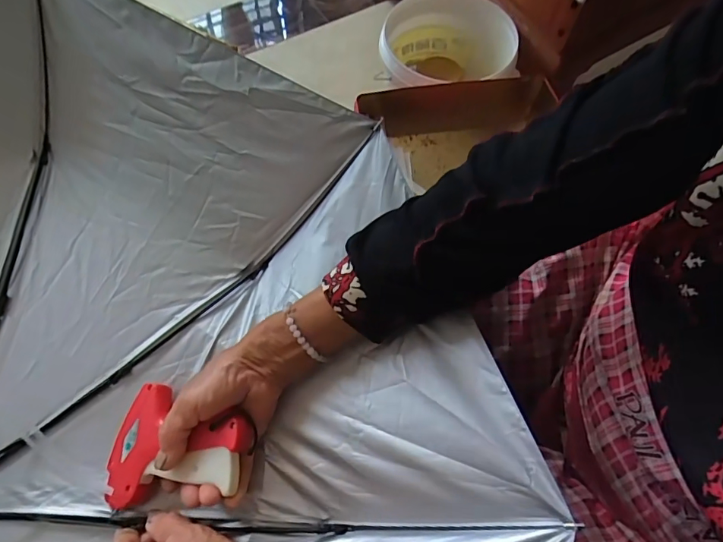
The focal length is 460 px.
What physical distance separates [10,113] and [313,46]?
2.684ft

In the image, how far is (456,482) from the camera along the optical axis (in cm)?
35.2

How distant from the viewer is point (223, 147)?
459mm

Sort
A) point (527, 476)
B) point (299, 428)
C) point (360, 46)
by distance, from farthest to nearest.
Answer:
point (360, 46)
point (299, 428)
point (527, 476)

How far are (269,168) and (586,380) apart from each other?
13.75 inches

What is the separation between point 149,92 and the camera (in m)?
0.455

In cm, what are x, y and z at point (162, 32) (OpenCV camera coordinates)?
(-18.7, -22.5, 43.6)

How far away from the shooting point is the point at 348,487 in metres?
0.386

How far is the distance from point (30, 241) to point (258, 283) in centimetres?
22.5

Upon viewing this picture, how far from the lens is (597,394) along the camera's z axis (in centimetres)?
37.8

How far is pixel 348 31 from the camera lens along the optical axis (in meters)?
1.137

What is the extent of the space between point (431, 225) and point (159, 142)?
0.299 metres

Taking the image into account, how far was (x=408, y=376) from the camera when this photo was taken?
39.1 centimetres

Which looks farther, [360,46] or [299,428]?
[360,46]

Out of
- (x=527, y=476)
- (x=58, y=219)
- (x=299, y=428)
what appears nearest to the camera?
(x=527, y=476)

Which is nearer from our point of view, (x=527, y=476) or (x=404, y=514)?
(x=527, y=476)

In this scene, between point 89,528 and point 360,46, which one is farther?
point 360,46

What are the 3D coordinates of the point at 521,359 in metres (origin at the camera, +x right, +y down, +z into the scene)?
(0.153, 0.084, 0.443)

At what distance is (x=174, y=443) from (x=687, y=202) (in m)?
0.384

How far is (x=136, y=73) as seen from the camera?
452 mm

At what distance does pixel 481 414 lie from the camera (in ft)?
1.180

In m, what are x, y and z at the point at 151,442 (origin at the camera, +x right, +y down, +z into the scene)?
(-0.179, 0.146, 0.395)

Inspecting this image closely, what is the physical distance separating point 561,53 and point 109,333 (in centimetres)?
85.0
